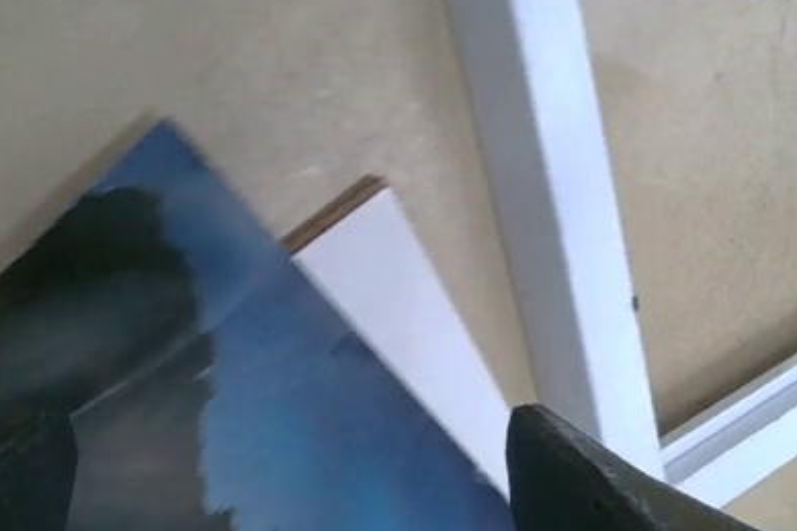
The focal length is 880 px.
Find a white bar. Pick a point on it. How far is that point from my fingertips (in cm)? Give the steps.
Where the fingertips would meet: at (290, 426), depth ~ 14.8 cm
White bar: at (586, 298), depth ~ 21.5 cm
Ahead = object depth - fingertip depth = 21.5 - 14.8 = 6.7 cm
Right of the fingertips ~ 6.9 cm
Down from the fingertips ~ -2.0 cm
Straight-line distance = sqrt(ahead**2 + right**2 + down**2) = sqrt(6.7**2 + 6.9**2 + (-2.0)**2) = 9.8 cm
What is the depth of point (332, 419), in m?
0.217
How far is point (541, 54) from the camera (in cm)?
19.4
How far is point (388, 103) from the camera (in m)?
0.209
